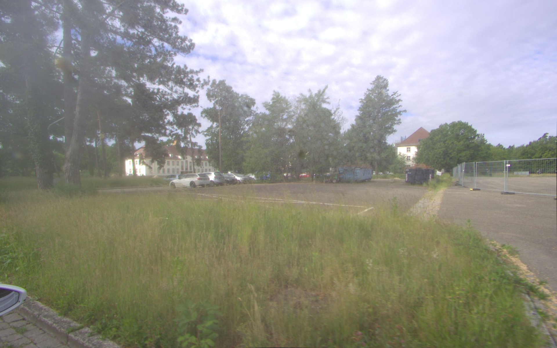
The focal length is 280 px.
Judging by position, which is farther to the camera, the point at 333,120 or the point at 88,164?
the point at 88,164

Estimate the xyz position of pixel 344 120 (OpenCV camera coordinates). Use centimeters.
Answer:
(676, -585, 2935)

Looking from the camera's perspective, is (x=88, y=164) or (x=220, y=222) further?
(x=88, y=164)

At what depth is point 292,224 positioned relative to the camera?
528 cm

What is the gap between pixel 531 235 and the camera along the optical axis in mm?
6674

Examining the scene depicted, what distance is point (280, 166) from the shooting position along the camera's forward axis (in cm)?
3218

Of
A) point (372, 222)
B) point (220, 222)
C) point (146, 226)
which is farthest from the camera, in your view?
point (220, 222)

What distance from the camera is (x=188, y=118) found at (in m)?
17.2

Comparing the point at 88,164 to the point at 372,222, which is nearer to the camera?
the point at 372,222

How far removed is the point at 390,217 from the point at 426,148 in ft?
239

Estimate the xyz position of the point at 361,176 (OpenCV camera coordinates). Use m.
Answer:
(9.33, -0.33, 32.06)

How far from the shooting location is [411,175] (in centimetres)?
2866

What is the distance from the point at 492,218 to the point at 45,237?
37.9 ft

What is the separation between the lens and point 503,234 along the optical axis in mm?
6801

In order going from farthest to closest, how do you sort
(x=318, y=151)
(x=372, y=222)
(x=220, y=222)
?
(x=318, y=151) > (x=220, y=222) > (x=372, y=222)

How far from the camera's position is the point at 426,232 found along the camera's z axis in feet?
17.2

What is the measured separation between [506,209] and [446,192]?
9.15 meters

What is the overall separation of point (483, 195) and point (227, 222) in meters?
17.4

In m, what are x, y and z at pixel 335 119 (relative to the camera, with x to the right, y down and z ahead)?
(6.26, -6.30, 31.47)

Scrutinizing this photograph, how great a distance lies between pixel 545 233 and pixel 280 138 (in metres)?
28.1

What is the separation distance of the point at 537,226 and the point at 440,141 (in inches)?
2766

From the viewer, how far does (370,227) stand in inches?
208

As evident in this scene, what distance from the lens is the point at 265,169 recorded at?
3503 cm
